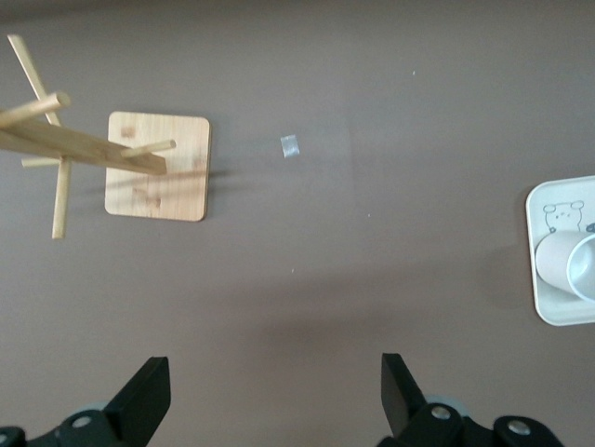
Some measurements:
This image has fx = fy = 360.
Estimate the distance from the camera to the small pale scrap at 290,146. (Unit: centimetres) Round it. 56
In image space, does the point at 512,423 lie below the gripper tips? yes
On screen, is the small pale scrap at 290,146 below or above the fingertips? above
